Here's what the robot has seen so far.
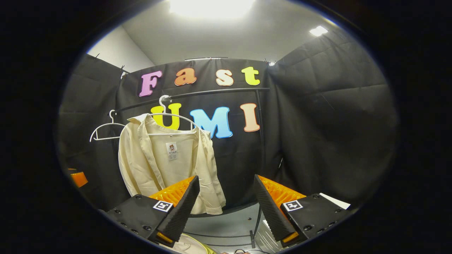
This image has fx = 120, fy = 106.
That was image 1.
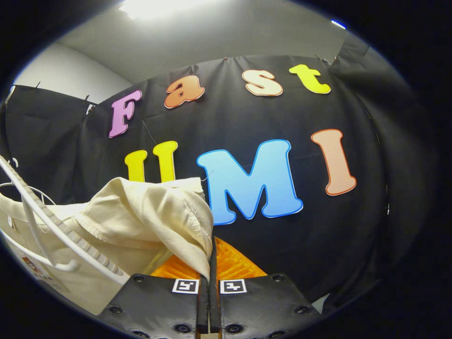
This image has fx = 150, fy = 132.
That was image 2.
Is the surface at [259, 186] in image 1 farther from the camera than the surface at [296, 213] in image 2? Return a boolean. False
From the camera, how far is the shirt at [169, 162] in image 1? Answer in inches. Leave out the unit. 17.8
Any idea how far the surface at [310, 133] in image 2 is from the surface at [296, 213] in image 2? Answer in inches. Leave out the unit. 14.5
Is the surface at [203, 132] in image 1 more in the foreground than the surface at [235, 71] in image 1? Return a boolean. True
